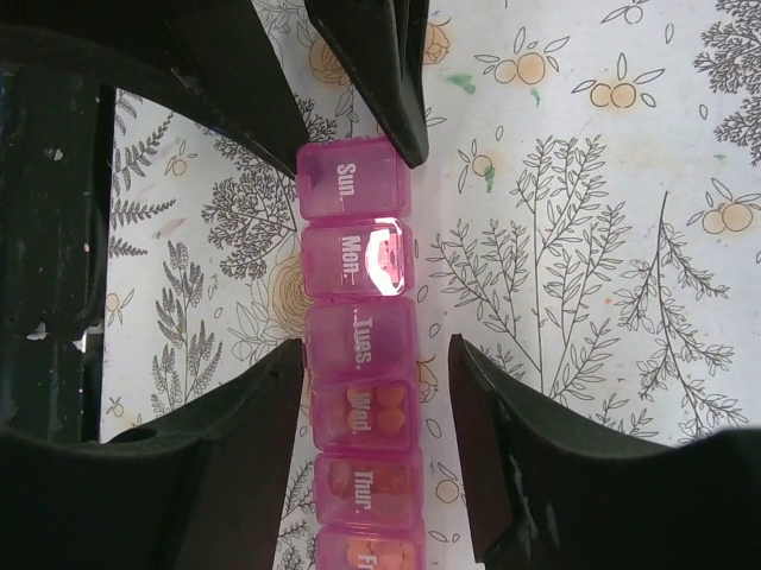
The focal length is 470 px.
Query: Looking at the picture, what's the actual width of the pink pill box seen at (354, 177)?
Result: It's about 3 cm across.
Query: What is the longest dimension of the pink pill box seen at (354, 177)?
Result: 4 cm or so.
